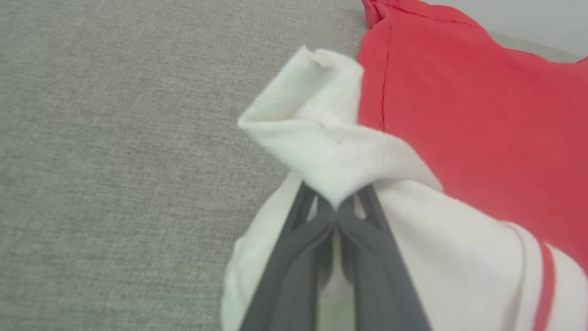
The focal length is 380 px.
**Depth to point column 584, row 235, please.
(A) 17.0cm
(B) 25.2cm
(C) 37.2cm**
A

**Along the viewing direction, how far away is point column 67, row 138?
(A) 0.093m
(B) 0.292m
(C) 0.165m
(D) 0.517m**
C

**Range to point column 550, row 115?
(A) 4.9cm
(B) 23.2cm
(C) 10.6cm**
B

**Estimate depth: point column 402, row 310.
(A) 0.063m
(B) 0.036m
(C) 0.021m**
A

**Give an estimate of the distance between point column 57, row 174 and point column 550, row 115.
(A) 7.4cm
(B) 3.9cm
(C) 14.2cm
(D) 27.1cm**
D

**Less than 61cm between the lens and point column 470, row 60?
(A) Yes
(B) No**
A

